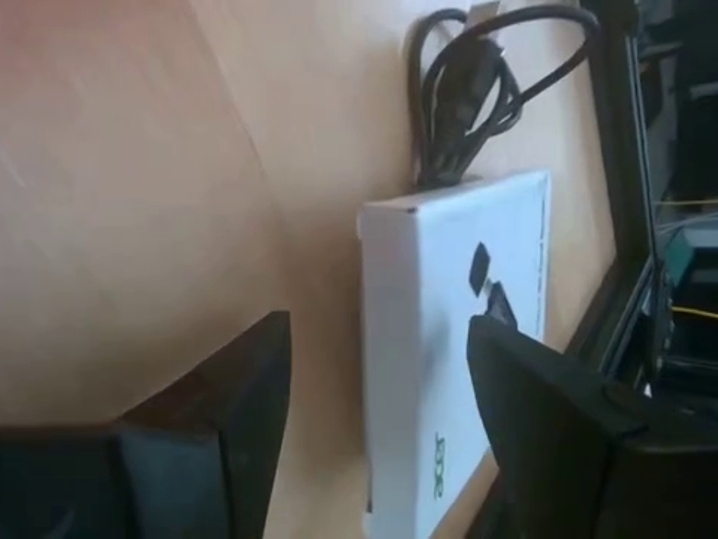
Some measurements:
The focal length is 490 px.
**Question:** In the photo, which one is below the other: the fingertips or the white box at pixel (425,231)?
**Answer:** The fingertips.

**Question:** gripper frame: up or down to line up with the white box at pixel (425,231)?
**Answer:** Up.

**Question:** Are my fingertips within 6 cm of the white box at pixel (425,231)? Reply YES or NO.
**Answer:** YES.

